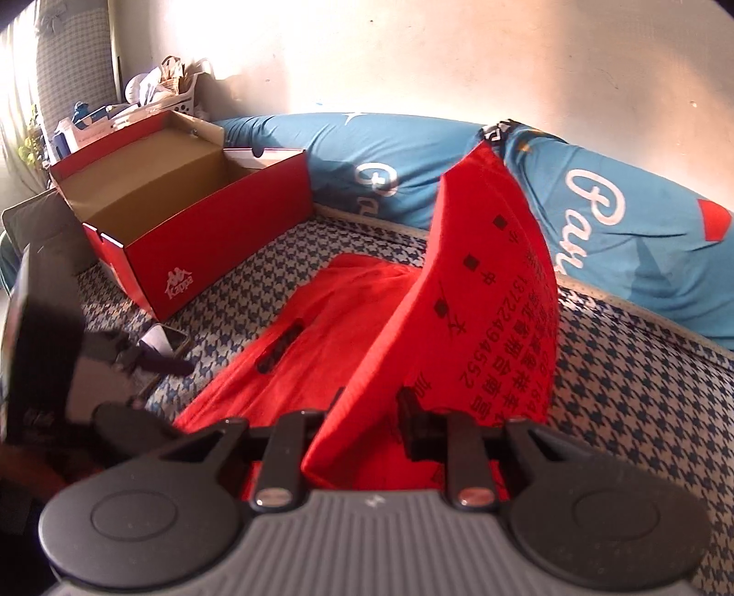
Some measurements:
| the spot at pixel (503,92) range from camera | 395 mm |
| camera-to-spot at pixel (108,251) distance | 358 mm |
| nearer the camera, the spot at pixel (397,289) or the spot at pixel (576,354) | The spot at pixel (576,354) |
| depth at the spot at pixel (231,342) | 357 mm |
